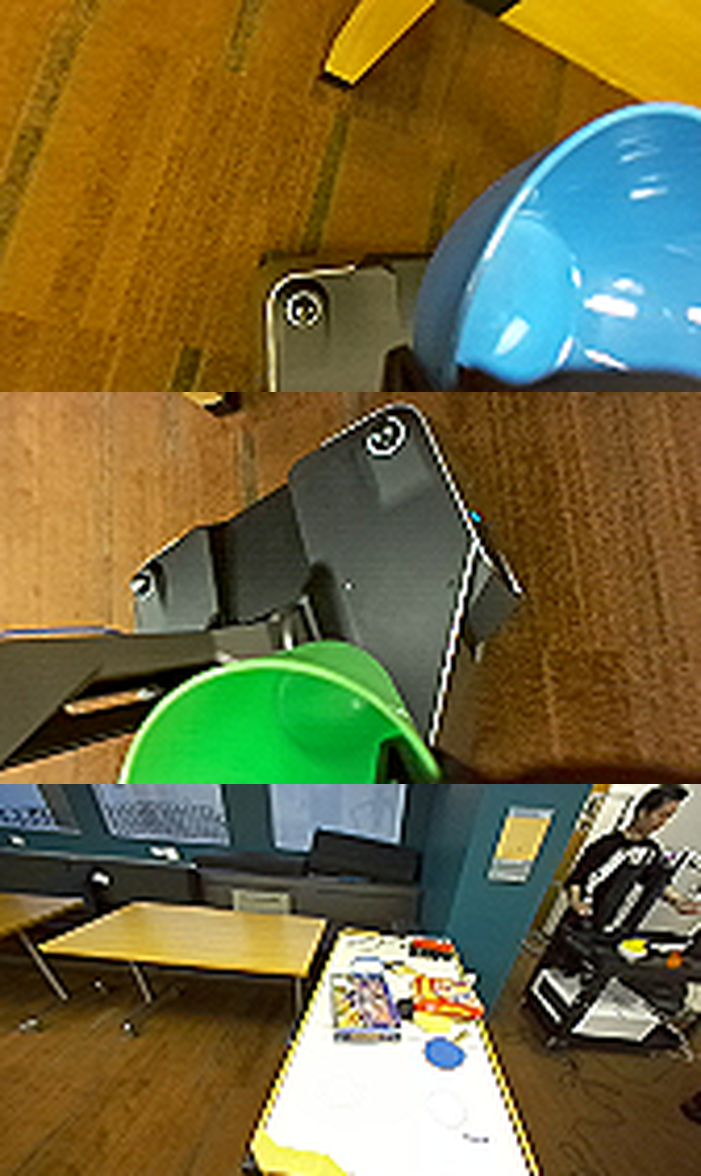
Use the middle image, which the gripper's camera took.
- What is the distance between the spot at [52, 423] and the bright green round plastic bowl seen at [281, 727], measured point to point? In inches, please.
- 73.4 in
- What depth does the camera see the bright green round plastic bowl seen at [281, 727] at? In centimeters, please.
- 17.4 cm
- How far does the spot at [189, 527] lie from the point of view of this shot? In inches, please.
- 42.7 in
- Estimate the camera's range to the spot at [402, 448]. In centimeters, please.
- 50.5 cm
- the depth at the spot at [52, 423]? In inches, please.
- 57.9 in
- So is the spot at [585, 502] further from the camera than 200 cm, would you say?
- nope
